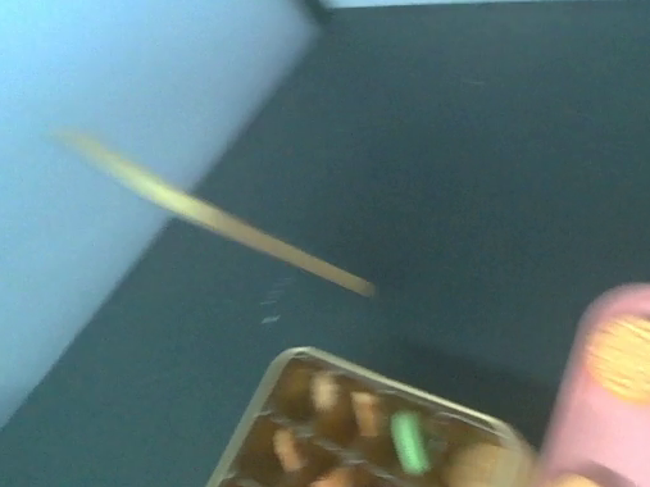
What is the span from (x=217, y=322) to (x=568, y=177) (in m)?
0.34

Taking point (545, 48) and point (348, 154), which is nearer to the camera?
point (545, 48)

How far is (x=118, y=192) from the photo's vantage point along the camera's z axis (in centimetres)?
74.9

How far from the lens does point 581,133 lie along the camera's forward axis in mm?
408

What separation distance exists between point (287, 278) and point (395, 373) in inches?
6.44

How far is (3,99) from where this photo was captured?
64.7 cm

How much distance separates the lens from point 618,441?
0.28m

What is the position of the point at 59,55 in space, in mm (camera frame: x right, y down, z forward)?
(-303, -217, 667)

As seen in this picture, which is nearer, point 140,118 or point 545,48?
point 545,48

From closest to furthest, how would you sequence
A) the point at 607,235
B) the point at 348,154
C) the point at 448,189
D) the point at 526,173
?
the point at 607,235
the point at 526,173
the point at 448,189
the point at 348,154

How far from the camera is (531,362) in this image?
339mm

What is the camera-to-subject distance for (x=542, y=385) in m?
0.33

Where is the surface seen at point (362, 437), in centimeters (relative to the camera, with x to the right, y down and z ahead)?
(2.5, 12.4, 35.9)

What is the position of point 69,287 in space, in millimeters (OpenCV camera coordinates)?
(-320, 55, 746)

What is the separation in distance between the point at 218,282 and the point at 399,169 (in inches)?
8.62

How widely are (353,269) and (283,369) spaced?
0.395ft

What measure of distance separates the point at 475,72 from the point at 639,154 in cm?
20.3

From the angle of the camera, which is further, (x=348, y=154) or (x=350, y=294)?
(x=348, y=154)

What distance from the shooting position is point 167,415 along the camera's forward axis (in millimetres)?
517

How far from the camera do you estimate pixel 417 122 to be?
0.54 m

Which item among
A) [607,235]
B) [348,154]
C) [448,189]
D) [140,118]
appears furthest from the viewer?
[140,118]

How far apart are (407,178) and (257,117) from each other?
0.31m

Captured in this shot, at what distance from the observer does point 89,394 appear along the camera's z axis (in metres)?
0.61
